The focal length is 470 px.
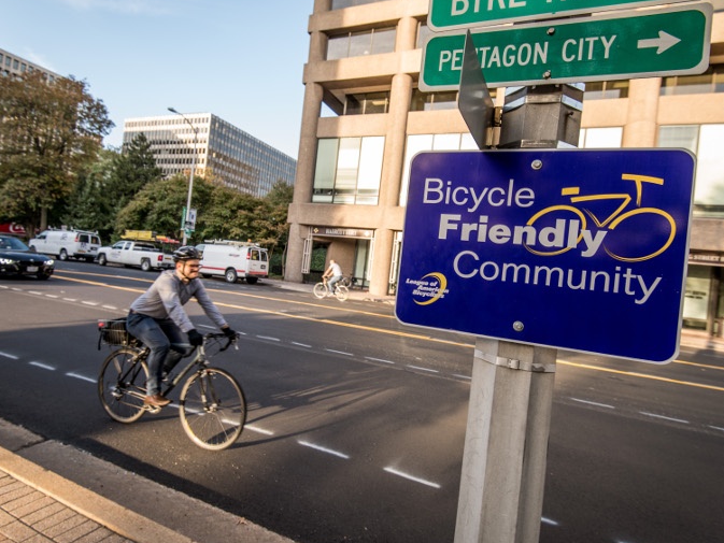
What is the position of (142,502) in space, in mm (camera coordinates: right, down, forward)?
(-1474, 1551, 3163)

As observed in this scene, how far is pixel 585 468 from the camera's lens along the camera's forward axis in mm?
4481

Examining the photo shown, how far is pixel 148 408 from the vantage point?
458 centimetres

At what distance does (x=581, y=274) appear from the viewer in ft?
4.89

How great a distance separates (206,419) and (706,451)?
5.40 metres

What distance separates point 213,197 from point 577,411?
41414 millimetres

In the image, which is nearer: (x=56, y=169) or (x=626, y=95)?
(x=626, y=95)

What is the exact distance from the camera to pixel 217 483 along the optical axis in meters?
3.69

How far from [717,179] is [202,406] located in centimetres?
2290

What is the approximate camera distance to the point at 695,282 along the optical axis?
2145cm

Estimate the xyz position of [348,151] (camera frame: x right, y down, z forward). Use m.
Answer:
(-0.82, -7.04, 27.22)

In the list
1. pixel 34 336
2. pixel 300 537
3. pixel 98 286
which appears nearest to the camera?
pixel 300 537

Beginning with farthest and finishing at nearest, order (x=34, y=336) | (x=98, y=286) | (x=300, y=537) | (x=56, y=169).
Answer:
(x=56, y=169) > (x=98, y=286) > (x=34, y=336) > (x=300, y=537)

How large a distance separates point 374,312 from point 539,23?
1533cm

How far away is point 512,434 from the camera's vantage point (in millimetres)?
1620

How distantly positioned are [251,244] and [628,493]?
79.1 ft

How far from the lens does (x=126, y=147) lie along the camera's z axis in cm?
5974

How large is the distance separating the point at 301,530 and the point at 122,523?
1105 millimetres

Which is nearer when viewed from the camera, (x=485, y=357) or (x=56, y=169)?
(x=485, y=357)

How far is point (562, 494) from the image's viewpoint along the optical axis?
155 inches

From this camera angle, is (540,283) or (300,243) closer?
(540,283)

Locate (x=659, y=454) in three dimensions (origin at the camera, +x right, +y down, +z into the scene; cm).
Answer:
(317, 194, 505)

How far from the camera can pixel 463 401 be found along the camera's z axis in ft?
20.6
